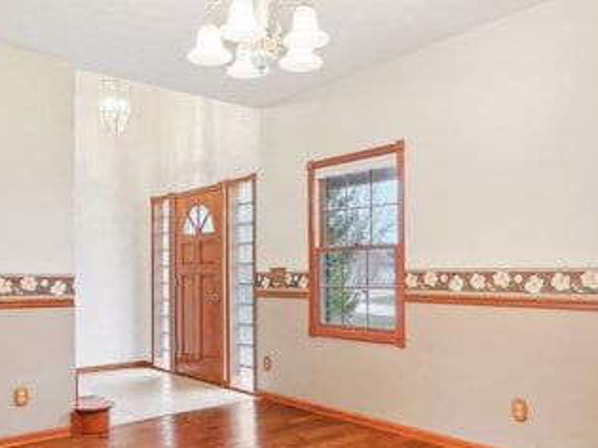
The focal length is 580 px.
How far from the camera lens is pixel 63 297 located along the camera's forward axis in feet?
12.6

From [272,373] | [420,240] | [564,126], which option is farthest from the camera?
[272,373]

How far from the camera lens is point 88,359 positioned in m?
6.37

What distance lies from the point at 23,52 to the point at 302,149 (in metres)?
2.11

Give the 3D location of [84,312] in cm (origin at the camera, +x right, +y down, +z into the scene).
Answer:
(-244, 101, 640)

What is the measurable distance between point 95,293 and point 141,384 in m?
1.42

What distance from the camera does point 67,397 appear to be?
12.4ft

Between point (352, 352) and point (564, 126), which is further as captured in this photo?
point (352, 352)

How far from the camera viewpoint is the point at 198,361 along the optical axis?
596 cm

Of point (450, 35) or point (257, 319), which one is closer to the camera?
point (450, 35)

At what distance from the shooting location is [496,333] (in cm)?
340

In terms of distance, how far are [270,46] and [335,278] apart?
2.53 m

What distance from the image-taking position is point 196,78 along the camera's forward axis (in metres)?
4.41

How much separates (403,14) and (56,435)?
11.2ft

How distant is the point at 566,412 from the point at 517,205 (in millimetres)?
1170

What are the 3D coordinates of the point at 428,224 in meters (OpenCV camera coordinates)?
(0.84, 0.02, 3.84)

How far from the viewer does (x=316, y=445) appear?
3.57 meters

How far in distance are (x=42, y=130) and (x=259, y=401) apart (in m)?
2.72

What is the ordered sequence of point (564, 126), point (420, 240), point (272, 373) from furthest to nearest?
1. point (272, 373)
2. point (420, 240)
3. point (564, 126)

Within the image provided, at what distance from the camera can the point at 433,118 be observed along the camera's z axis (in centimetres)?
384

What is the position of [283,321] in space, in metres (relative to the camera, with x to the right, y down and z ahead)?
(-0.13, 0.84, 4.84)

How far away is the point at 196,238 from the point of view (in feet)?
20.4

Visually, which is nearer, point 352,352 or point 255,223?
point 352,352
